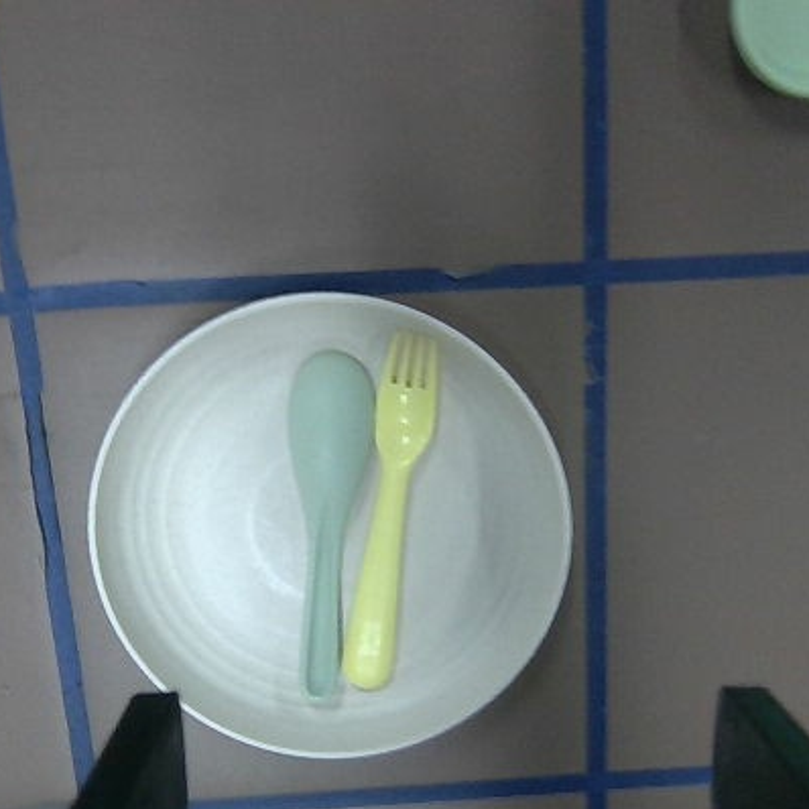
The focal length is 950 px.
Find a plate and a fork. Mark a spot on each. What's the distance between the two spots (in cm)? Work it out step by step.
Plate: at (194, 507), depth ≈ 41.7 cm
Fork: at (411, 375), depth ≈ 39.8 cm
Offset across the image ≈ 11.0 cm
Depth offset = 41.7 - 39.8 = 1.9 cm
Distance = sqrt(offset across the image^2 + depth offset^2) = sqrt(11.0^2 + 1.9^2) = 11.2 cm
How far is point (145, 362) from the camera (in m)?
0.405
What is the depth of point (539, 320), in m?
0.407
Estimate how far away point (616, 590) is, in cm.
44.0
